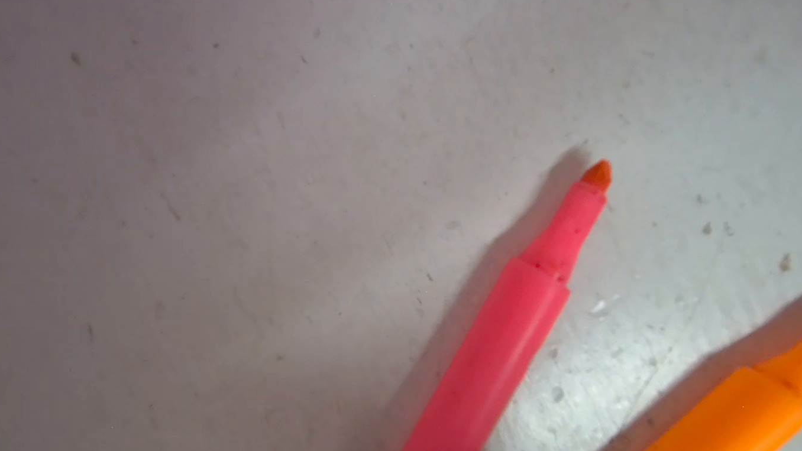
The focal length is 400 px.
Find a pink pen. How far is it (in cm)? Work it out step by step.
Pixel: (529, 295)
Edges: (440, 381), (500, 415)
Span in pixels = √((500 - 440)² + (415 - 381)²) = 69 px
True span ≈ 1.5 cm
Depth = focal length · true span / span in pixels = 400 · 1.5 / 69 = 8.7 cm
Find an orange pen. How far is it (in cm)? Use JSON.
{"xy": [749, 416], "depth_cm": 8.3}
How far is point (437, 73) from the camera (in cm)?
9.0
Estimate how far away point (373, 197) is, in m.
0.092
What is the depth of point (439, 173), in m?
0.091
